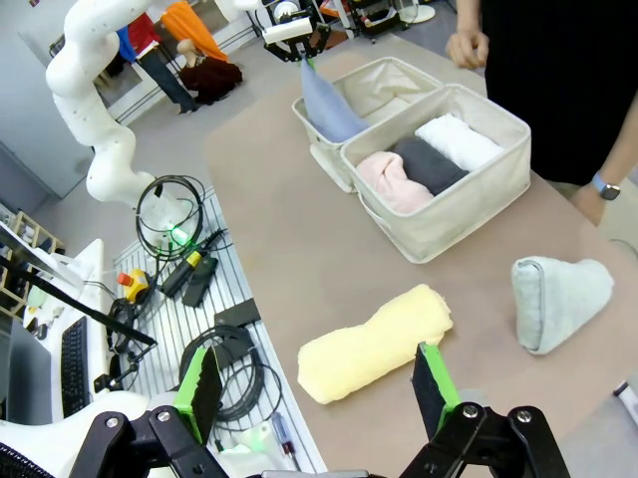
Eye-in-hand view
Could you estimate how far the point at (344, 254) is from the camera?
about 67.7 cm
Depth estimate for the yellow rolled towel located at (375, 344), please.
about 48.8 cm
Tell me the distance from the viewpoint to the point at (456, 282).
about 56.4 cm
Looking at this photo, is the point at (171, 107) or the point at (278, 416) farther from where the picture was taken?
the point at (171, 107)
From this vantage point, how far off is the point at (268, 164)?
about 90.8 cm
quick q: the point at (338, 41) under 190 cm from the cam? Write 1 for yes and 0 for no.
0
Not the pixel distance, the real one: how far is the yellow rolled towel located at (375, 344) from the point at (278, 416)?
about 34.2 cm
